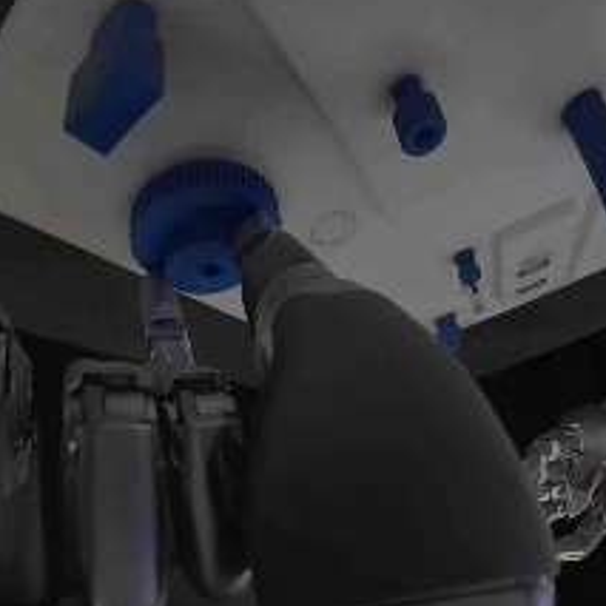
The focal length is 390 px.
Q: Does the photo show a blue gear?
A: yes
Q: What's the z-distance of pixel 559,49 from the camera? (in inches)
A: Relative to the camera, pixel 559,49 sits at a depth of 3.8 inches.
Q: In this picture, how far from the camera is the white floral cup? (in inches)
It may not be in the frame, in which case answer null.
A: null
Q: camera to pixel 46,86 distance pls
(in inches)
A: Pixel 46,86 sits 3.3 inches from the camera.
